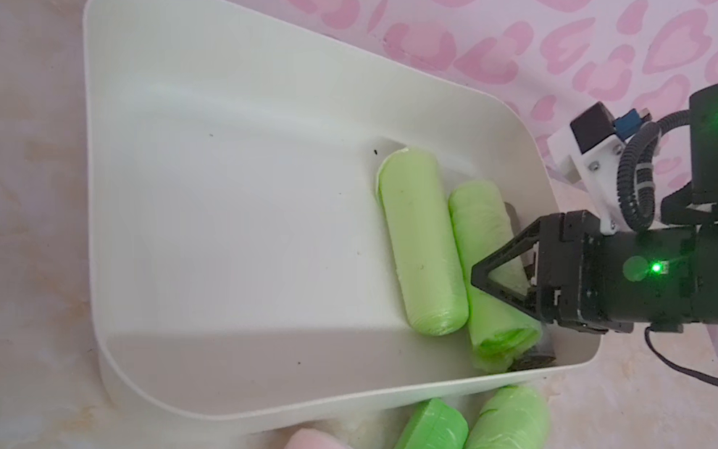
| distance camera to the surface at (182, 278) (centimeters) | 33 |
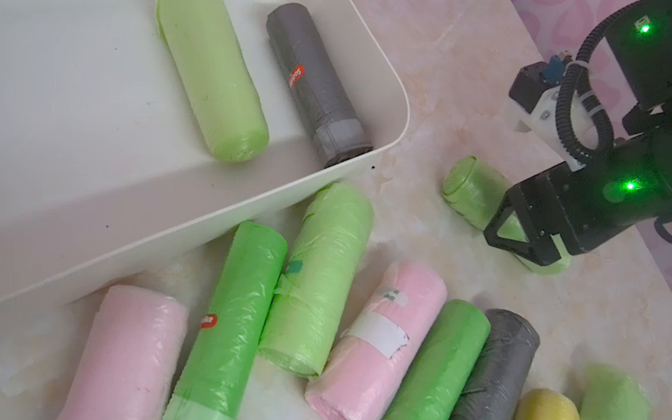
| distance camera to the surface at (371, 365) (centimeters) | 28 |
